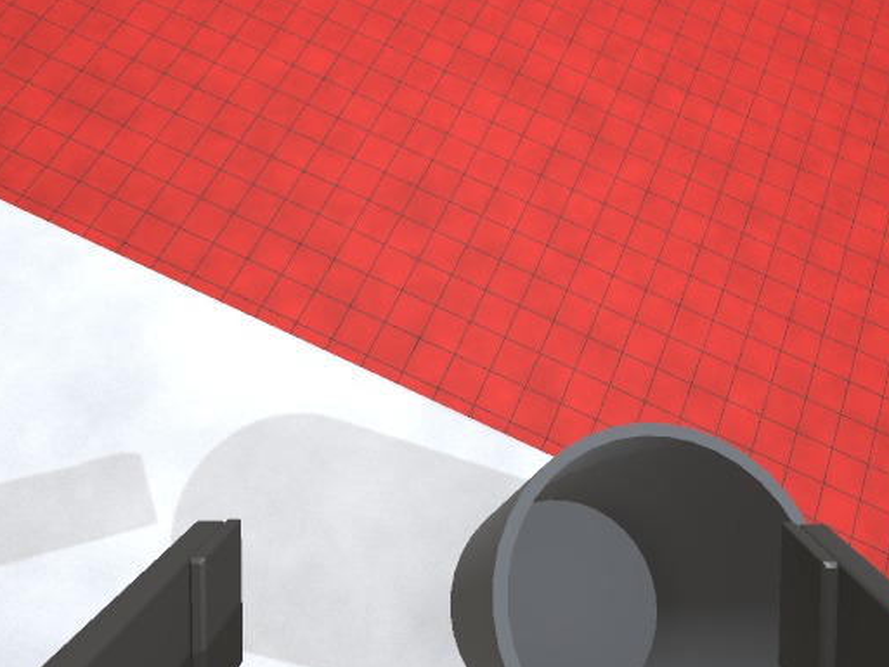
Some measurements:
To line up with the mug, the gripper must shift right.
The spot at [92, 248] sits twenty-five centimetres from the gripper's fingertips.
Along the gripper's pointing direction, the mug lies ahead of the fingertips by sixteen centimetres.
In this image, the depth of the spot at [153, 324] is roughly twenty-nine centimetres.
The camera sees the spot at [311, 420] at a depth of twenty-eight centimetres.
The end-effector-frame vertical offset from the gripper line to the spot at [153, 324] comes out to two centimetres up.
